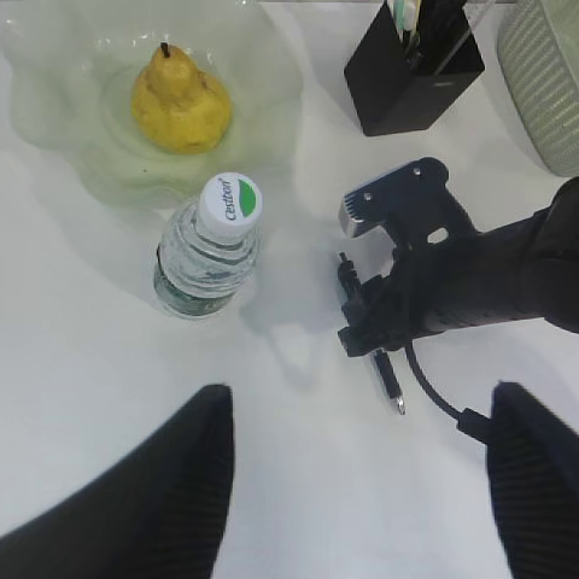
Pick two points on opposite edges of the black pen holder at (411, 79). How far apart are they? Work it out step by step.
Real span ≈ 9.8 cm
Edge pixels: (357, 48), (450, 103)
Apparent span = sqrt((450 - 357)^2 + (103 - 48)^2) = 108 px
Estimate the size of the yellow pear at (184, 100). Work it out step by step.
Real span ≈ 6.7 cm
Edge pixels: (153, 141), (206, 72)
Apparent span = sqrt((206 - 153)^2 + (141 - 72)^2) = 87 px
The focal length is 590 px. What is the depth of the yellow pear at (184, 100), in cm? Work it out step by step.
Depth = focal length * real span / apparent span = 590 * 6.7 / 87 = 45.4 cm
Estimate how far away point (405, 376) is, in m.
0.514
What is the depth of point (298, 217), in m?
0.519
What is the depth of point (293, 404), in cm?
47.1
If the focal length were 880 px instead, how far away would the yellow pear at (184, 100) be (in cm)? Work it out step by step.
Depth = focal length * real span / apparent span = 880 * 6.7 / 87 = 67.8 cm
